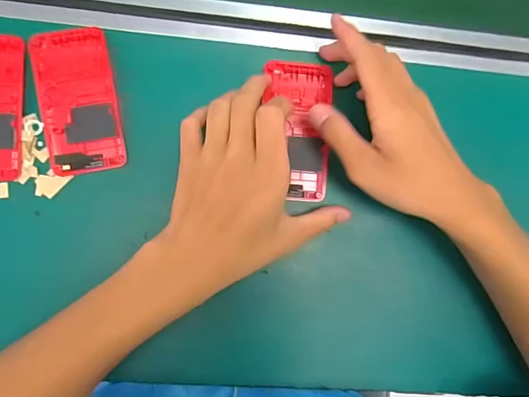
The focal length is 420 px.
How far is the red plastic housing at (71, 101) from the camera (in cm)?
35.1
